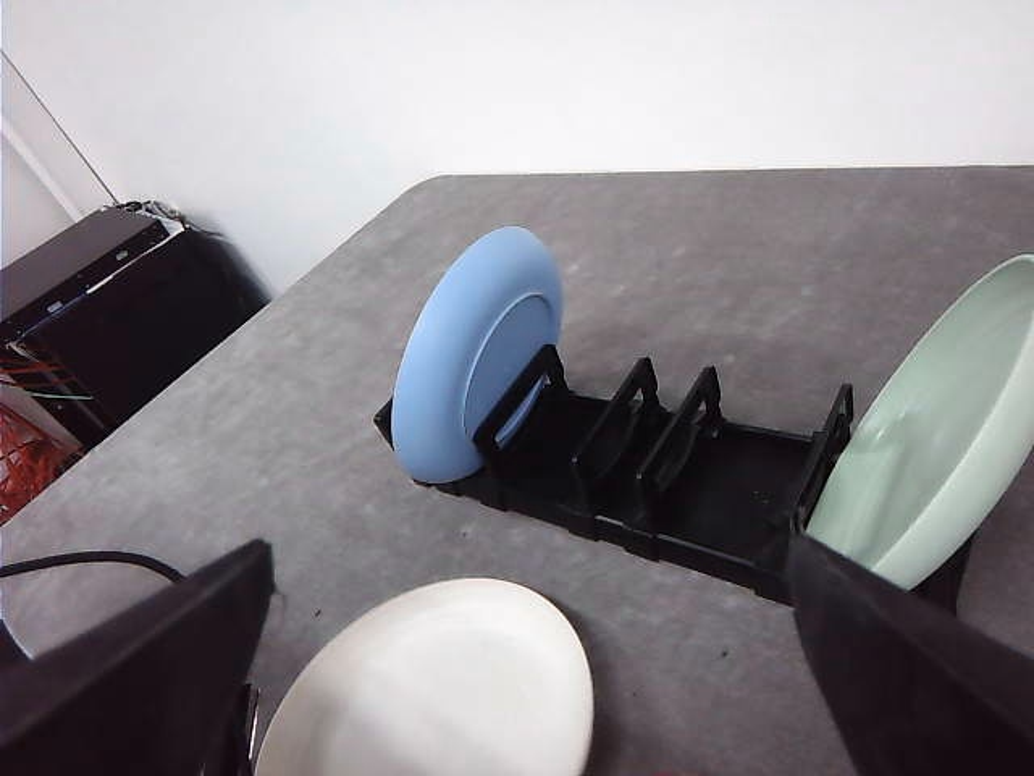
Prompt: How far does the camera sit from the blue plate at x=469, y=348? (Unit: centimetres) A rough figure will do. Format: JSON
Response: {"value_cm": 47}

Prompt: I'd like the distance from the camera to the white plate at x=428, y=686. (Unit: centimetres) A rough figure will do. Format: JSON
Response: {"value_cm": 47}

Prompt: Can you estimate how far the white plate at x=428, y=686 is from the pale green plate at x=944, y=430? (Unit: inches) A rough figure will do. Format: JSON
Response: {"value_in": 14}

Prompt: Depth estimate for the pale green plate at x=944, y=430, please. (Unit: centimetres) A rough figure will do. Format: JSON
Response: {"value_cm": 41}

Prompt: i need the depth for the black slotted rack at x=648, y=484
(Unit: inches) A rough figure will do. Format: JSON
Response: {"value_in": 18}

